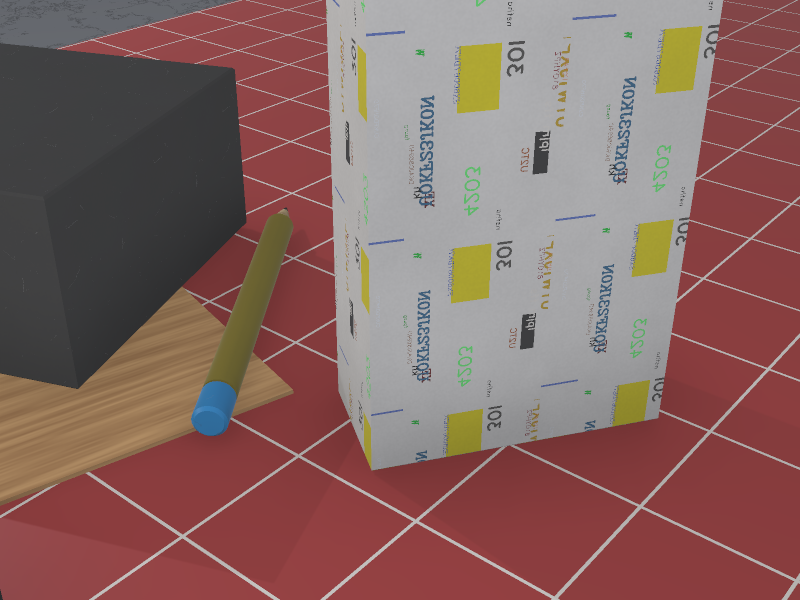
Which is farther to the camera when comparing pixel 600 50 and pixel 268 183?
pixel 268 183

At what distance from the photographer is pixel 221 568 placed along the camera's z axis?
260 mm

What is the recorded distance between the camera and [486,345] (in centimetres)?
28.2

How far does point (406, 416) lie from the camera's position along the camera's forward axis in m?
0.29

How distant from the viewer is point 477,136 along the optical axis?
9.86 inches

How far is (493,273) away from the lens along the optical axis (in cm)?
27.1

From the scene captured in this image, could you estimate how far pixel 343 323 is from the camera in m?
0.30

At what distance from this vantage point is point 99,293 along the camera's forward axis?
326 mm

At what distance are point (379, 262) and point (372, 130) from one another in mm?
35

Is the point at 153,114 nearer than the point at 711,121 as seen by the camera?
Yes

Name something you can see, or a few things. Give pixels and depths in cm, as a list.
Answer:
- pen (242,329): 33.4 cm

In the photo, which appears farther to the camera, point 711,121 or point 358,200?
point 711,121

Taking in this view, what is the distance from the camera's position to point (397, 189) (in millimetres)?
251

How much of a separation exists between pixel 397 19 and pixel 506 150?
4.3cm

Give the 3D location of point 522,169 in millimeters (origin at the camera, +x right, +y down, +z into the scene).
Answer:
(30, -32, 258)

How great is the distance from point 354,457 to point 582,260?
0.277 feet

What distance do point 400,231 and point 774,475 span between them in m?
0.13

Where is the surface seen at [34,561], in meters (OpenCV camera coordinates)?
(-0.091, 0.065, 0.262)
